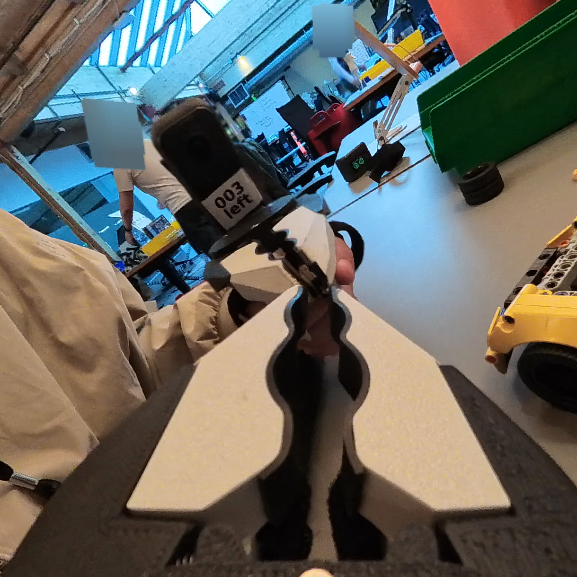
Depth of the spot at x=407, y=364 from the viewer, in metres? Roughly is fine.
about 0.09 metres
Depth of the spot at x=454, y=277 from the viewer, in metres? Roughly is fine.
about 0.34 metres
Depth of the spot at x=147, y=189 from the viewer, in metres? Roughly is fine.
about 2.77 metres
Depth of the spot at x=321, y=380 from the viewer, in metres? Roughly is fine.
about 0.33 metres
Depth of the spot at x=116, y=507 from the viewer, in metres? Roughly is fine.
about 0.06 metres
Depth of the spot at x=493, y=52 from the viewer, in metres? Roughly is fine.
about 0.59 metres
